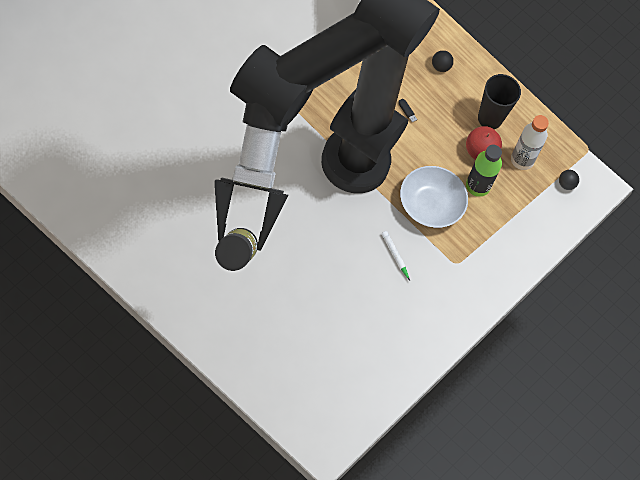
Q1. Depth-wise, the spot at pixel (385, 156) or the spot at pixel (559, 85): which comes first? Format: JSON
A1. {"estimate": "spot at pixel (385, 156)"}

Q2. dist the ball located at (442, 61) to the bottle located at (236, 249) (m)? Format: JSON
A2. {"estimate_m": 0.86}

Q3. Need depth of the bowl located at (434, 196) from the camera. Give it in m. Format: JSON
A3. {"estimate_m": 4.84}

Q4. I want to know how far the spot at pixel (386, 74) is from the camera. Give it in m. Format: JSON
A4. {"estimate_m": 4.40}

